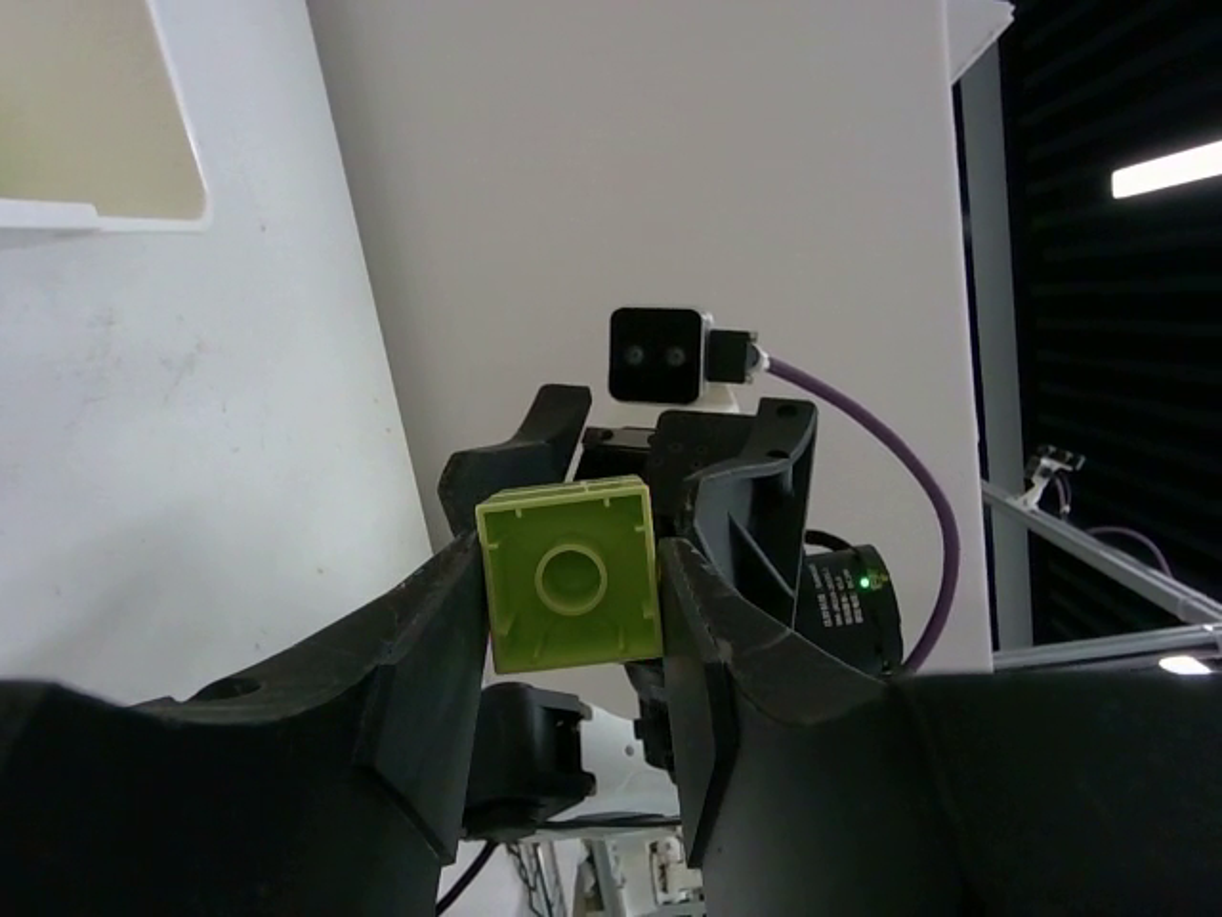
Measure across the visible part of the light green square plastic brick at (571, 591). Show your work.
Physical size ≈ 3.3 cm
Edge pixels: (560, 486), (579, 662)
Size in the image = √((579 - 560)² + (662 - 486)²) = 177 px
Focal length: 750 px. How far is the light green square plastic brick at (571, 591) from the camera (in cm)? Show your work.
Depth = focal length · physical size / size in the image = 750 · 3.3 / 177 = 14.0 cm
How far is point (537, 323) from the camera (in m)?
0.708
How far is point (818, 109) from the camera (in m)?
0.663
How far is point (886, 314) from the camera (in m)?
0.704
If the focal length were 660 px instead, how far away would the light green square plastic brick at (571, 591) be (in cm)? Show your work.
Depth = focal length · physical size / size in the image = 660 · 3.3 / 177 = 12.3 cm
